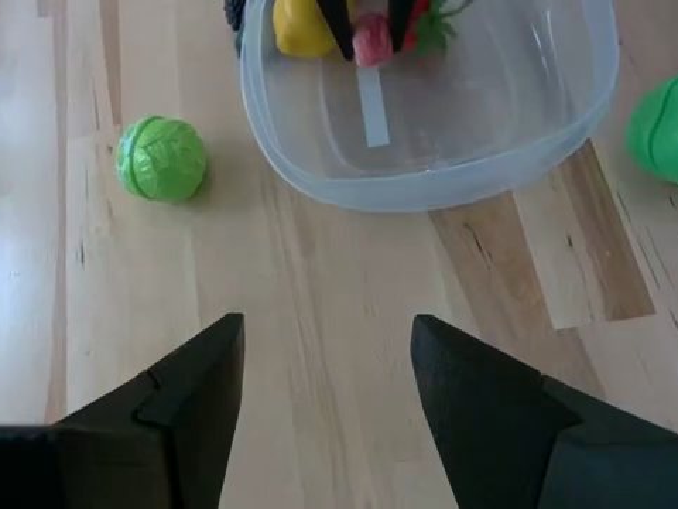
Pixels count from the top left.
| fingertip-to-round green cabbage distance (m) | 0.18 |
